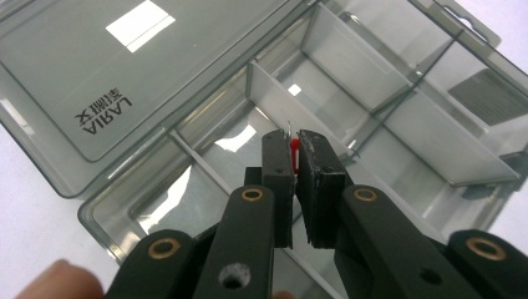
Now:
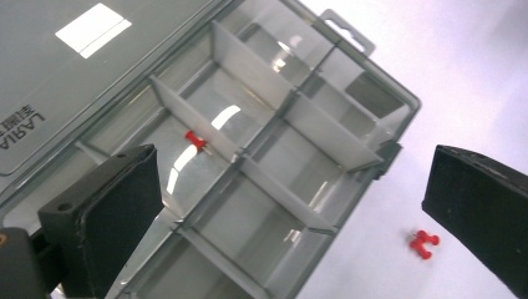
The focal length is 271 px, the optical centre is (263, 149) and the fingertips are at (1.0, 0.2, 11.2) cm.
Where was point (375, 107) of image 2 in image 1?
[488, 112]
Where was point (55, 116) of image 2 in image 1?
[142, 101]
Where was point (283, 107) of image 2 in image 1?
[382, 106]
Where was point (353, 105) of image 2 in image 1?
[456, 108]
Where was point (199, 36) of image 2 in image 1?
[303, 20]
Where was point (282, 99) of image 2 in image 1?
[386, 95]
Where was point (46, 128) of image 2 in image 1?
[134, 114]
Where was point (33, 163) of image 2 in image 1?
[123, 151]
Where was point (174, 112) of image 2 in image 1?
[260, 105]
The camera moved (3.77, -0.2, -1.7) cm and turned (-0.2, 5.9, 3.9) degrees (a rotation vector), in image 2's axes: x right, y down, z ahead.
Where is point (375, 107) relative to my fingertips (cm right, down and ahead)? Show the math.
Same point in image 1: (488, 112)
Lens distortion: small
Without the rotation = (488, 112) rotated by (0.2, -5.9, -3.9) degrees = (442, 101)
Parallax in x = 442 − 375 = 67 px
Pixels from centre = 442 − 263 = 179 px
Depth = (focal length × move right − pixels from centre × move ahead) ÷ parallax = (271 × 3.77 − 179 × (-1.7)) ÷ 67 = (1021.67 − (-304.3)) ÷ 67 = 1325.97 ÷ 67 = 19.8 cm
Right of the camera = (x − centre x) × depth ÷ focal length = (375 − 263) × 19.8 ÷ 271 = 8.2 cm
Down from the camera = (y − centre y) × depth ÷ focal length = (107 − 149) × 19.8 ÷ 271 = -3.1 cm
From the fingertips = (right, down, depth) − fingertips = (8.2, -3.1, 19.8) − (1.0, 0.2, 11.2) = (7.2, -3.3, 8.6) cm
If I closed now, would that point be between the fingertips? no
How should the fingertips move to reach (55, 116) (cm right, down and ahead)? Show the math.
Same point in image 1: (142, 101)
Lens distortion: small
Without the rotation = (142, 101) rotated by (0.2, -5.9, -3.9) degrees = (103, 107)
Parallax in x = 103 − 55 = 48 px
Pixels from centre = 103 − 263 = -160 px
Depth = (focal length × move right − pixels from centre × move ahead) ÷ parallax = (271 × 3.77 − (-160) × (-1.7)) ÷ 48 = (1021.67 − 272) ÷ 48 = 749.67 ÷ 48 = 15.6 cm
Right of the camera = (x − centre x) × depth ÷ focal length = (55 − 263) × 15.6 ÷ 271 = -12.0 cm
Down from the camera = (y − centre y) × depth ÷ focal length = (116 − 149) × 15.6 ÷ 271 = -1.9 cm
From the fingertips = (right, down, depth) − fingertips = (-12.0, -1.9, 15.6) − (1.0, 0.2, 11.2) = (-13.0, -2.1, 4.4) cm
If I closed now, would that point be between the fingertips? no
